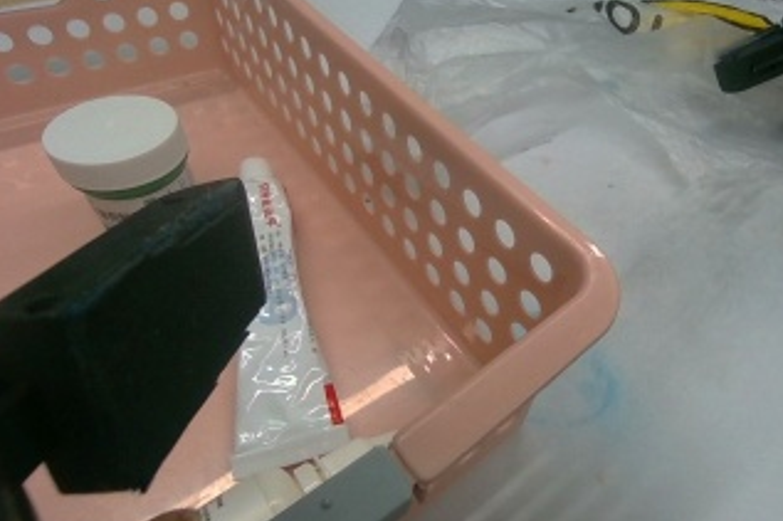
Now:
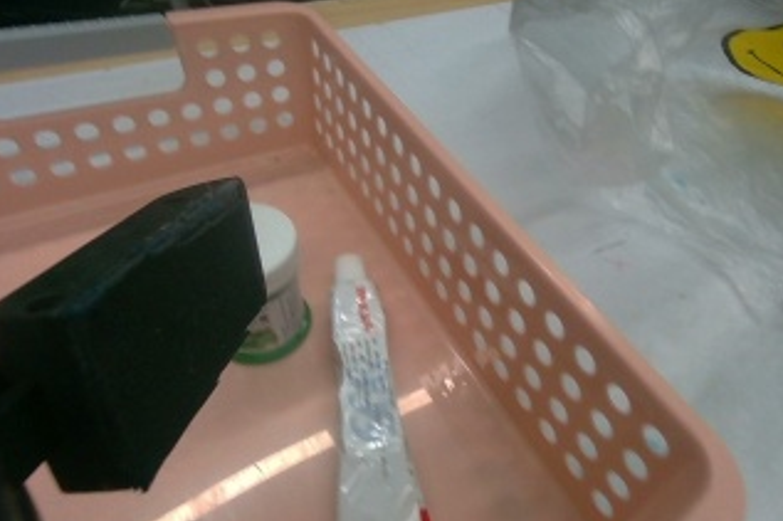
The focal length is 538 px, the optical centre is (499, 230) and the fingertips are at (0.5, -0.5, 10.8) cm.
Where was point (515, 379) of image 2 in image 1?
[423, 253]
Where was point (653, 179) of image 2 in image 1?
[581, 84]
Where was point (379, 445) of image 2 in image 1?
[280, 327]
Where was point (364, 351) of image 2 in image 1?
[266, 243]
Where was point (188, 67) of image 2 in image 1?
out of view
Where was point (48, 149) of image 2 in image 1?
out of view
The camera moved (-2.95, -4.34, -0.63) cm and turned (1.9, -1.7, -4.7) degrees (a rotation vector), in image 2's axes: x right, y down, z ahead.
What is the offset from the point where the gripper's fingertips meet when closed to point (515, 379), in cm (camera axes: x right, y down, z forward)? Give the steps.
In image 1: (423, 253)
Lens distortion: small
With the camera's turn undone = (423, 253) rotated by (-1.9, 1.7, 4.7) degrees = (437, 265)
Parallax in y = 265 − 379 = -114 px
Pixels from centre = 265 − 230 = 35 px
Depth = (focal length × move down − pixels from centre × move ahead) ÷ parallax = (538 × (-4.34) − 35 × (-0.63)) ÷ (-114) = (-2334.92 − (-22.05)) ÷ (-114) = -2312.87 ÷ (-114) = 20.3 cm
Right of the camera = (x − centre x) × depth ÷ focal length = (515 − 499) × 20.3 ÷ 538 = 0.6 cm
Down from the camera = (y − centre y) × depth ÷ focal length = (379 − 230) × 20.3 ÷ 538 = 5.6 cm
Offset = (right, down, depth) − fingertips = (0.6, 5.6, 20.3) − (0.5, -0.5, 10.8) = (0.1, 6.1, 9.5) cm
Would the fingertips close on that exact spot? no
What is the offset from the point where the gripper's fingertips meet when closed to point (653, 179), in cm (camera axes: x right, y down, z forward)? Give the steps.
In image 1: (581, 84)
Lens distortion: small
With the camera's turn undone = (581, 84) rotated by (-1.9, 1.7, 4.7) degrees = (608, 110)
Parallax in y = 110 − 179 = -69 px
Pixels from centre = 110 − 230 = -120 px
Depth = (focal length × move down − pixels from centre × move ahead) ÷ parallax = (538 × (-4.34) − (-120) × (-0.63)) ÷ (-69) = (-2334.92 − 75.6) ÷ (-69) = -2410.52 ÷ (-69) = 34.9 cm
Right of the camera = (x − centre x) × depth ÷ focal length = (653 − 499) × 34.9 ÷ 538 = 10.0 cm
Down from the camera = (y − centre y) × depth ÷ focal length = (179 − 230) × 34.9 ÷ 538 = -3.3 cm
Offset = (right, down, depth) − fingertips = (10.0, -3.3, 34.9) − (0.5, -0.5, 10.8) = (9.5, -2.8, 24.1) cm
Would the fingertips close on that exact spot? no
